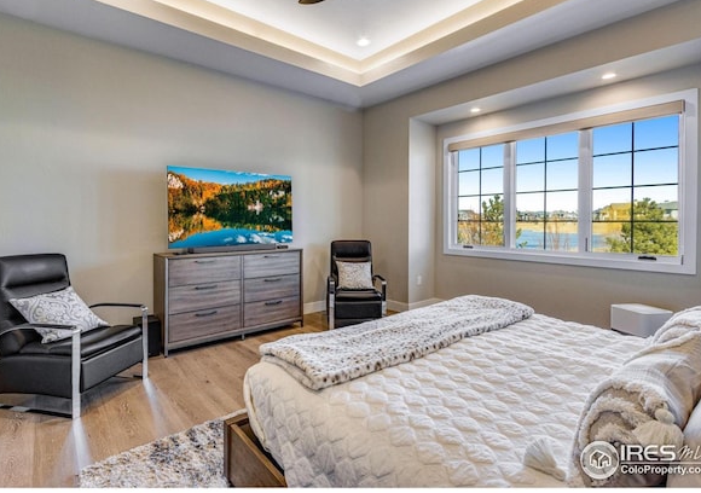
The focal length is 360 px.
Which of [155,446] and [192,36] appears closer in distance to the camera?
[155,446]

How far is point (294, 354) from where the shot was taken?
152cm

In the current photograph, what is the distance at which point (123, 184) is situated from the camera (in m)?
3.45

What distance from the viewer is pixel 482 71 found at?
3.99 meters

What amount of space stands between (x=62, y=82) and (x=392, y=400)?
12.4 feet

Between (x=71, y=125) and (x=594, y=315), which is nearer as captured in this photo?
(x=71, y=125)

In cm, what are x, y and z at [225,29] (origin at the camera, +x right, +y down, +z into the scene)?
(-117, -202, 333)

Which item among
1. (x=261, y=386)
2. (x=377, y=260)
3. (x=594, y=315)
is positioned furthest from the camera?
(x=377, y=260)

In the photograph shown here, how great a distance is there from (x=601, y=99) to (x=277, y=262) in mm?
3723

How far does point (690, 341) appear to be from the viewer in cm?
121

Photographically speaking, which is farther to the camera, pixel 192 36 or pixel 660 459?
pixel 192 36

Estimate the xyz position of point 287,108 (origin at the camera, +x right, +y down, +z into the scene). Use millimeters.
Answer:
(-816, -1770, 4606)

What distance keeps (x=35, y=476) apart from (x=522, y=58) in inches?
191

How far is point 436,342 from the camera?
1.77 metres

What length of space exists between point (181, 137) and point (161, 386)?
2.48 m

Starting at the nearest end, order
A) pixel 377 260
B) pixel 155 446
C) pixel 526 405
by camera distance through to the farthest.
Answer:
pixel 526 405 < pixel 155 446 < pixel 377 260

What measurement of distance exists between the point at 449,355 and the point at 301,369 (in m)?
0.70

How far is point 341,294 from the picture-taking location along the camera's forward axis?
4104 mm

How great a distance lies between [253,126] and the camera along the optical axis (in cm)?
432

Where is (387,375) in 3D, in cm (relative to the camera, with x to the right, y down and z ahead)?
(15, 52, 147)

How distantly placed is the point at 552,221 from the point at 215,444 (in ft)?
13.0

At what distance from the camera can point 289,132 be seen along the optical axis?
464cm

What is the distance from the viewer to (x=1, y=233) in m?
2.87
